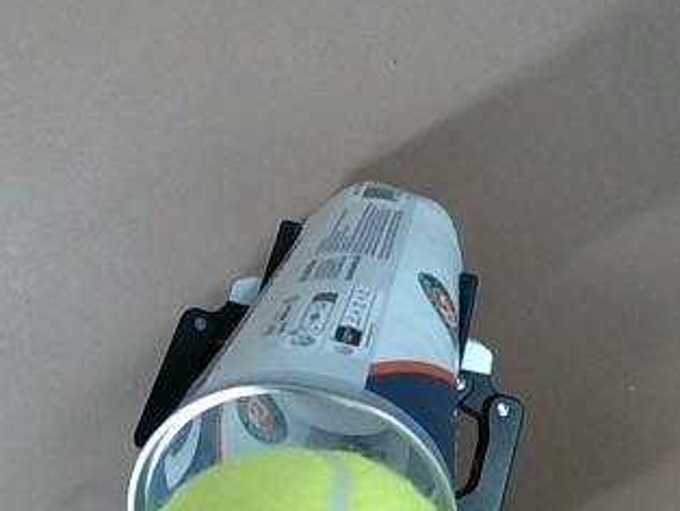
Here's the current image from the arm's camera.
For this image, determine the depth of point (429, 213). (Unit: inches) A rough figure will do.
13
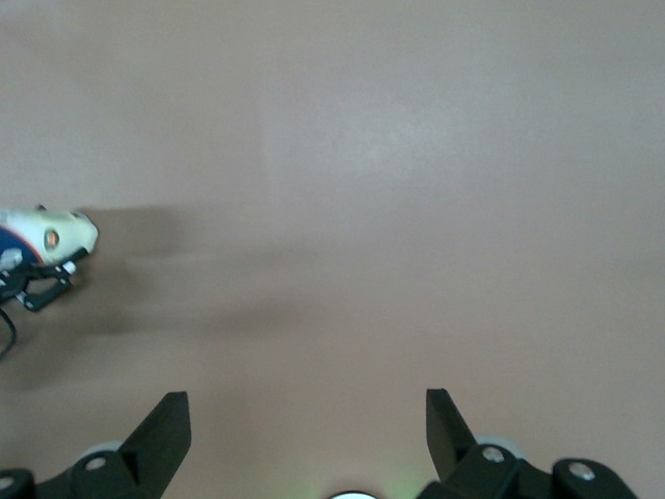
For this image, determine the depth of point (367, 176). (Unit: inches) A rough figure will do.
25
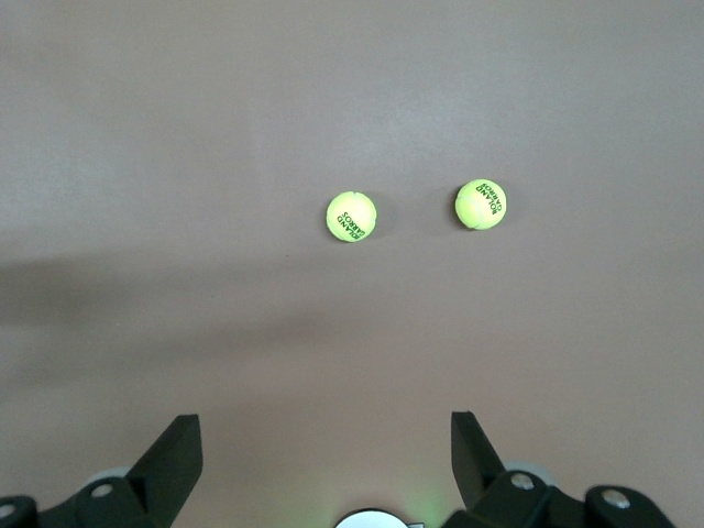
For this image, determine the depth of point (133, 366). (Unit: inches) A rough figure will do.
26
